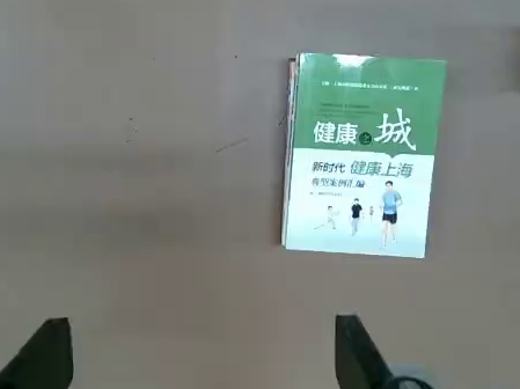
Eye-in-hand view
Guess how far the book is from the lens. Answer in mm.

534 millimeters.

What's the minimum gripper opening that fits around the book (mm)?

178 millimeters.

